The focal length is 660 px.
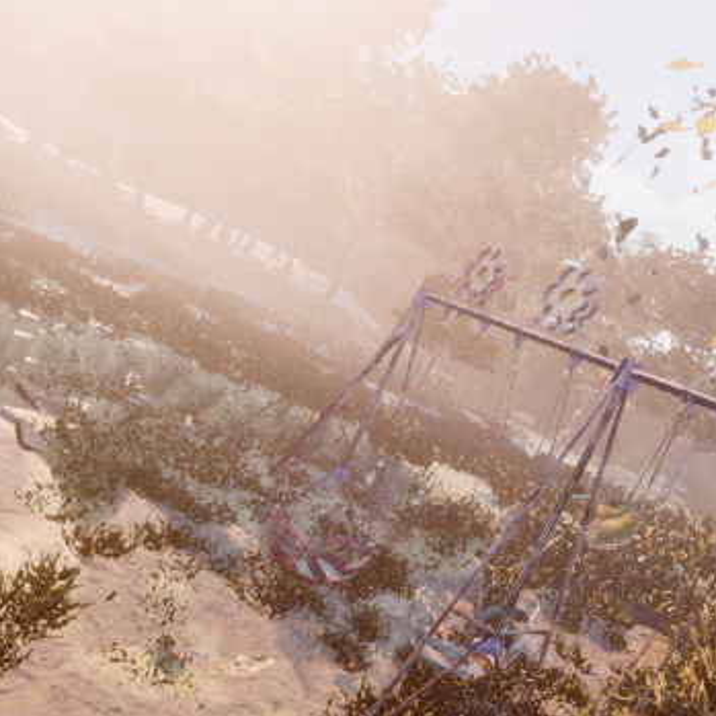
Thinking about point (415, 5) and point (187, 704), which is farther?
point (415, 5)

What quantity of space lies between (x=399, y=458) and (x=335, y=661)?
1014cm

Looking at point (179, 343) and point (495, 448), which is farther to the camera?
point (495, 448)

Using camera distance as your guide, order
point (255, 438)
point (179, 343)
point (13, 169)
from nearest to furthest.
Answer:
point (255, 438)
point (179, 343)
point (13, 169)

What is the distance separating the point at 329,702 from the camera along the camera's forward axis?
29.0ft

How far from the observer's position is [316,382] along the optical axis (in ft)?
90.7

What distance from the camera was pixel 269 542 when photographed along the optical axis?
12556mm

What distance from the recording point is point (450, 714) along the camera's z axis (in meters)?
10.5

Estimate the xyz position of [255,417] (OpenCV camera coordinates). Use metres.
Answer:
(-3.37, 1.95, 21.59)

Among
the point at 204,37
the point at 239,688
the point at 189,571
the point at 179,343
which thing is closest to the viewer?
the point at 239,688

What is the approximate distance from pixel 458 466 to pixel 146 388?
1196 cm

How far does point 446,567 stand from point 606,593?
6524 mm

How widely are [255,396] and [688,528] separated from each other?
18.8m

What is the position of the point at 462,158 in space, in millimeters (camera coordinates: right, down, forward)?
(8843, -16811, 55360)

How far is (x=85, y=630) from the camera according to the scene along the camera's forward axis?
8787mm

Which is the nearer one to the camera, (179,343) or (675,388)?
(675,388)

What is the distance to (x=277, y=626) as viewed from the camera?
11.2m

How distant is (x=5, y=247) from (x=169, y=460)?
17.2 meters

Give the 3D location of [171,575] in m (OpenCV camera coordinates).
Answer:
(-3.05, 3.55, 10.73)

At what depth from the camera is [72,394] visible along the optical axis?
55.6 ft

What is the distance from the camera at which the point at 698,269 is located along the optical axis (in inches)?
2127

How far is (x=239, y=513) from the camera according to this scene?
569 inches

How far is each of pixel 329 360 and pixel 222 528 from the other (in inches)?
1033
